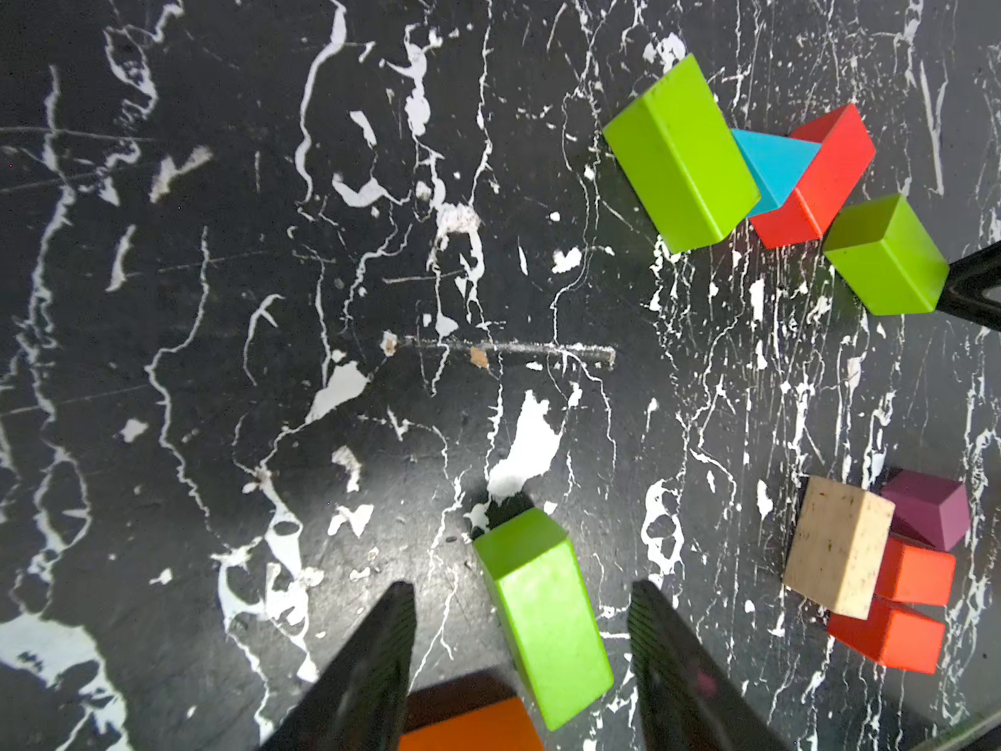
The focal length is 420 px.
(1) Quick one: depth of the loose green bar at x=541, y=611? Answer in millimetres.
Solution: The depth of the loose green bar at x=541, y=611 is 141mm.
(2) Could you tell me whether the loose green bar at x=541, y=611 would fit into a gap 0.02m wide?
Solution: no
